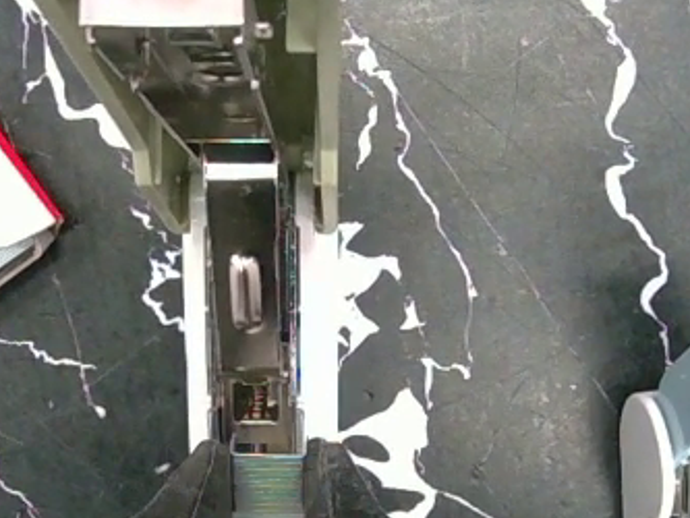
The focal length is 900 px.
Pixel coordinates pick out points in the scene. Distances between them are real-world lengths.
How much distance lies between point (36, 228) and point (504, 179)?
90 millimetres

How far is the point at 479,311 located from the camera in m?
0.183

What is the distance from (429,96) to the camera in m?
0.179

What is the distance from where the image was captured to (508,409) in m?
0.185

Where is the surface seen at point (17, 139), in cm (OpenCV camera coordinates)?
(-6.5, -2.3, 17.9)

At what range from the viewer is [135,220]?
18.0 centimetres

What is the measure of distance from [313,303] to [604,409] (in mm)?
68

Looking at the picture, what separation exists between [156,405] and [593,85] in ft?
0.354

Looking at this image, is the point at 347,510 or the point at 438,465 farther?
the point at 438,465

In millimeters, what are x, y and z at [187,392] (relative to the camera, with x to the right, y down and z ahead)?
(-31, 26, 173)

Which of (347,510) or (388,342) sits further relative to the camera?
(388,342)

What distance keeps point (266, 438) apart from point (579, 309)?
0.070 meters

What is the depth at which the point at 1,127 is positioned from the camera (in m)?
0.178

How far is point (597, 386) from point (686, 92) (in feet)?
0.197

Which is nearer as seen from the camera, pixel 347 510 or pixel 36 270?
pixel 347 510

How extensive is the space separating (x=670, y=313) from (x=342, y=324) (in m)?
0.066

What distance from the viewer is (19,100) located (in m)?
0.178

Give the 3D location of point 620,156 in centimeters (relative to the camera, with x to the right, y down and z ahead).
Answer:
(5.4, -2.0, 18.1)

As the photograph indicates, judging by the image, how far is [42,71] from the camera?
6.99 inches

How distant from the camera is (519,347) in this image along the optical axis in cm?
18.4

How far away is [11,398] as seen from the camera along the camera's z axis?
0.183m
